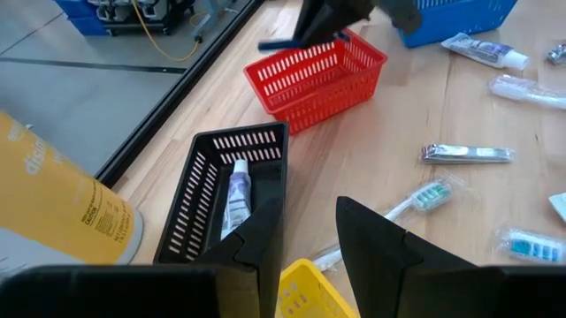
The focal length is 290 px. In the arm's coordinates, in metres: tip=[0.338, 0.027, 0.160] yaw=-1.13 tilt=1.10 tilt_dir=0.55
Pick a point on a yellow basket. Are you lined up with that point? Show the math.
Yellow basket: at (309, 299)
Going straight down, the gripper lands at: (336, 299)
Offset right in the picture ~ -0.021 m
Offset up in the picture ~ 0.011 m
Picture right, in the arm's axes = (cos(yaw), sin(yaw)) = (cos(-1.13), sin(-1.13)) = (0.427, -0.904)
Picture up, in the arm's axes = (-sin(yaw), cos(yaw)) = (0.904, 0.427)
Move = offset right * picture right + offset up * picture up = -0.021 * (0.427, -0.904) + 0.011 * (0.904, 0.427) = (0.001, 0.024) m
Goal = tip + move = (0.338, 0.027) + (0.001, 0.024) = (0.339, 0.051) m
Distance to move = sqrt(0.001**2 + 0.024**2) = 0.024 m
Lined up (within 0.02 m)? 0.024 >= 0.02, so no
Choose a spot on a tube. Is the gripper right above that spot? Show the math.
Tube: at (493, 54)
Going straight down, the gripper lands at: (336, 299)
Offset right in the picture ~ 0.222 m
Offset up in the picture ~ 0.268 m
Picture right, in the arm's axes = (cos(yaw), sin(yaw)) = (cos(-1.13), sin(-1.13)) = (0.427, -0.904)
Picture up, in the arm's axes = (-sin(yaw), cos(yaw)) = (0.904, 0.427)
Move = offset right * picture right + offset up * picture up = 0.222 * (0.427, -0.904) + 0.268 * (0.904, 0.427) = (0.337, -0.086) m
Goal = tip + move = (0.338, 0.027) + (0.337, -0.086) = (0.675, -0.059) m
Distance to move = sqrt(0.337**2 + (-0.086)**2) = 0.348 m
Lined up (within 0.02 m)? 0.348 >= 0.02, so no
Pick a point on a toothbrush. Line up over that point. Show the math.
Toothbrush: at (433, 194)
Going straight down, the gripper lands at: (336, 299)
Offset right in the picture ~ 0.097 m
Offset up in the picture ~ 0.093 m
Picture right, in the arm's axes = (cos(yaw), sin(yaw)) = (cos(-1.13), sin(-1.13)) = (0.427, -0.904)
Picture up, in the arm's axes = (-sin(yaw), cos(yaw)) = (0.904, 0.427)
Move = offset right * picture right + offset up * picture up = 0.097 * (0.427, -0.904) + 0.093 * (0.904, 0.427) = (0.125, -0.048) m
Goal = tip + move = (0.338, 0.027) + (0.125, -0.048) = (0.463, -0.021) m
Distance to move = sqrt(0.125**2 + (-0.048)**2) = 0.134 m
Lined up before moving (within 0.02 m)? 0.134 >= 0.02, so no
